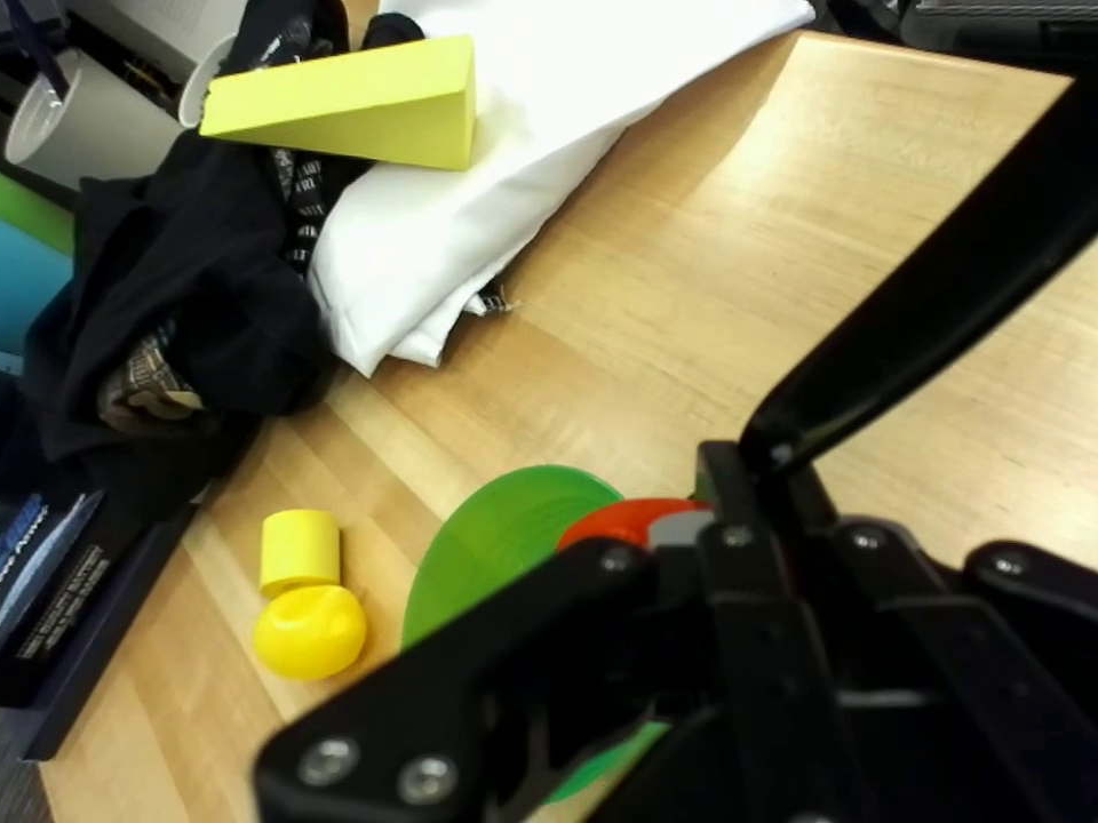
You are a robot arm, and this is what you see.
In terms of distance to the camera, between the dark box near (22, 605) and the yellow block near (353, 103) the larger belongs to the dark box.
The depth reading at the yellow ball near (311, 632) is 38.2 cm.
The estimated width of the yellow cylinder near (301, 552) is 3.8 cm.
